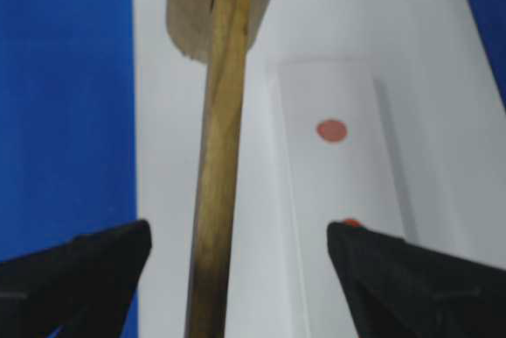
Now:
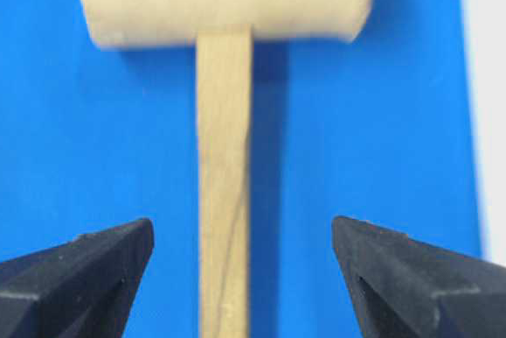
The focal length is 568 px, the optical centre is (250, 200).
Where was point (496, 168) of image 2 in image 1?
[150, 287]
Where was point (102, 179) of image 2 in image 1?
out of view
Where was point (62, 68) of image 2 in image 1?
out of view
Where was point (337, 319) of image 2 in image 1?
out of view
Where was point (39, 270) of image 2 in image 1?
on the gripper
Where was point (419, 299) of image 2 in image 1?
on the gripper
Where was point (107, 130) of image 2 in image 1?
out of view
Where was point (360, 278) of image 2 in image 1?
on the gripper
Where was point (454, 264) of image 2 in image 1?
on the gripper
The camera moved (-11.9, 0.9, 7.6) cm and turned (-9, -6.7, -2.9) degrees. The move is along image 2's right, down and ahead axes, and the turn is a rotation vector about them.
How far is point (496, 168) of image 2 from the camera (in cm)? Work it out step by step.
In image 1: (150, 287)
Lens distortion: small
Without the rotation = (150, 287) rotated by (9, 6.7, 2.9) degrees = (216, 193)
Shift in x = 216 − 496 = -280 px
Pixels from centre = 216 − 250 = -34 px
Depth = (focal length × move right − pixels from centre × move ahead) ÷ shift = (568 × (-11.9) − (-34) × 7.6) ÷ (-280) = (-6759.2 − (-258.4)) ÷ (-280) = -6500.8 ÷ (-280) = 23.2 cm
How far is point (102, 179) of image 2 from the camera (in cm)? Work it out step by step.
In image 1: out of view, so can't triangulate
Estimated depth ≈ 24.8 cm
